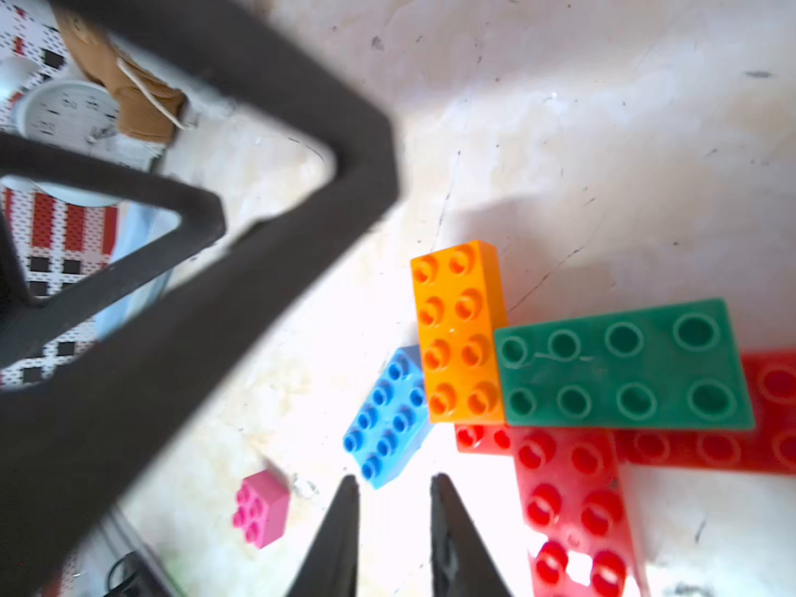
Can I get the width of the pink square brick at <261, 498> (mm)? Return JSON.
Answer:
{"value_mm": 35}
